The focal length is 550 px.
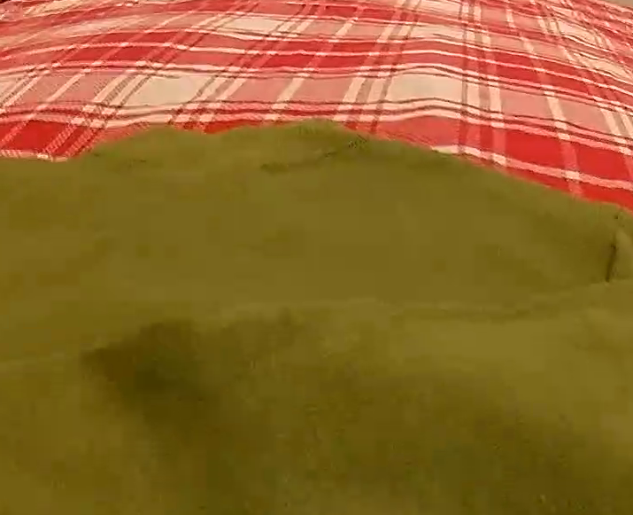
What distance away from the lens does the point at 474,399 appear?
0.12m

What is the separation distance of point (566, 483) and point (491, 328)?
0.160 ft

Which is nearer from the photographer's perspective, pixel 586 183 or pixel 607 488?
pixel 607 488

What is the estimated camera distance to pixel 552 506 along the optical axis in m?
0.10

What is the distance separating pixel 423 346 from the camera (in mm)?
130

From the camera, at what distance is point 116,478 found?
11.0 cm

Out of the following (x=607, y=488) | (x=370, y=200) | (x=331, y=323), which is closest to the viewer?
(x=607, y=488)

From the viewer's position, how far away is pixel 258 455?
4.39 inches

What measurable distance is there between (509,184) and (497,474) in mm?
131

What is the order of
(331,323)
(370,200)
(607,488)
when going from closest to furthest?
(607,488) < (331,323) < (370,200)

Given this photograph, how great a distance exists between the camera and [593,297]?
0.497ft

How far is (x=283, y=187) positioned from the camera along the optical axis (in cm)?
20.1

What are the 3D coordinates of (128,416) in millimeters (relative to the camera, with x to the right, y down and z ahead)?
(-47, 36, 122)

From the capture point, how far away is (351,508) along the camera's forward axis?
10.2 cm

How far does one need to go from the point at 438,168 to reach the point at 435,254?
0.06m

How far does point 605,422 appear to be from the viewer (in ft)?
0.36

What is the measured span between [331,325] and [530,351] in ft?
0.17

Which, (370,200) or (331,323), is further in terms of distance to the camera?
(370,200)

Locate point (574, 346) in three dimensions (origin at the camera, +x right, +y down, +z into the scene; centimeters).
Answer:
(7.0, 2.2, 13.4)

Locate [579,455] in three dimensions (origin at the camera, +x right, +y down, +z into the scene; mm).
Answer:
(59, 42, 104)

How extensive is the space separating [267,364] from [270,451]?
0.073ft

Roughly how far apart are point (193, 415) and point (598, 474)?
0.10 metres

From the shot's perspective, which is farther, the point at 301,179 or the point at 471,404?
the point at 301,179
